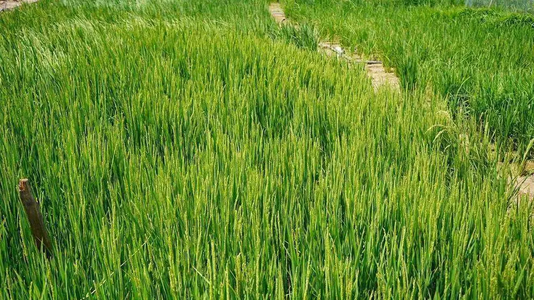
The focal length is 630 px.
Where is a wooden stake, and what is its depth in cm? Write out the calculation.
Pixel: (35, 218)
Edge pixels: (21, 179), (49, 258)
Apparent size = √((49 - 21)² + (258 - 179)²) = 84 px
Physical size ≈ 38.0 cm
Distance from the camera = focal length · physical size / apparent size = 630 · 38.0 / 84 = 285.0 cm
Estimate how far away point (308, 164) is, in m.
3.742
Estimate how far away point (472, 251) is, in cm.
314.2
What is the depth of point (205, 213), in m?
3.241
